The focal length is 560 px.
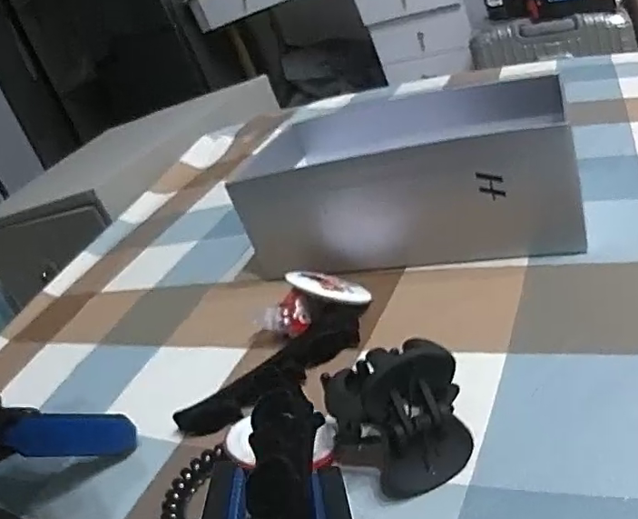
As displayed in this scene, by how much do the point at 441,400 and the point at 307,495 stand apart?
0.07 m

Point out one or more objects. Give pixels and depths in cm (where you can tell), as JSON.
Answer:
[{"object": "bead bracelet", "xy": [185, 487]}, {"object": "black scrunchie", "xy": [287, 505], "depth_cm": 10.6}, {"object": "red-rimmed badge", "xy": [240, 442]}, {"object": "grey box", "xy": [409, 196], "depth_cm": 26.7}]

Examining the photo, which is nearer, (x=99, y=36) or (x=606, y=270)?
(x=606, y=270)

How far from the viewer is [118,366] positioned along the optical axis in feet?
1.00

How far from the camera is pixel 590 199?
28.8cm

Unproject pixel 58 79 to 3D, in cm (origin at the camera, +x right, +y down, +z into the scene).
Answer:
(-124.6, -92.0, 244.0)

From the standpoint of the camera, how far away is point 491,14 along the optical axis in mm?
1491

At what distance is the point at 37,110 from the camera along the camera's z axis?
2.62m

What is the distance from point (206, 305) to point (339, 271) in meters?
0.09

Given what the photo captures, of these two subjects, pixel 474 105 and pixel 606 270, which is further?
pixel 474 105

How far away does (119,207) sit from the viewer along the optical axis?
588 mm

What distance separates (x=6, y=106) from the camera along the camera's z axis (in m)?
2.67

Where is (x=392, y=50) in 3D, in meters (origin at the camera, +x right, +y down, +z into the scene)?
(0.251, -0.705, 1.782)

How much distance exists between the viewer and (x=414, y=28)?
67.29 inches

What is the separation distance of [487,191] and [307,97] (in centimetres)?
197.8

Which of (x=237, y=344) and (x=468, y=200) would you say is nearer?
(x=468, y=200)

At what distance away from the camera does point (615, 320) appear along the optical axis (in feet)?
0.66

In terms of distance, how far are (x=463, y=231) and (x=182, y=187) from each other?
1.312ft
